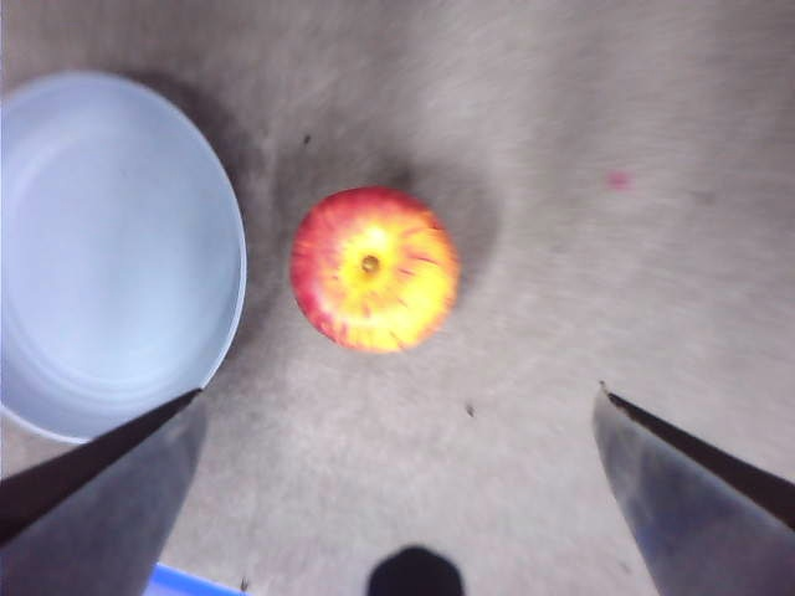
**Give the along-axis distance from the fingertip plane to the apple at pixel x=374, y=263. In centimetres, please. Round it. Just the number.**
11

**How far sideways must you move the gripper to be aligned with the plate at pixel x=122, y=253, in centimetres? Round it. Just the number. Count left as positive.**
17

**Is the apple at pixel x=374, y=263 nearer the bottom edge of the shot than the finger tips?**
no

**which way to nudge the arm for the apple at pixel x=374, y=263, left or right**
left

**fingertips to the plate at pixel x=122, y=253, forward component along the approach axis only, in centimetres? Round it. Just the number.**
21

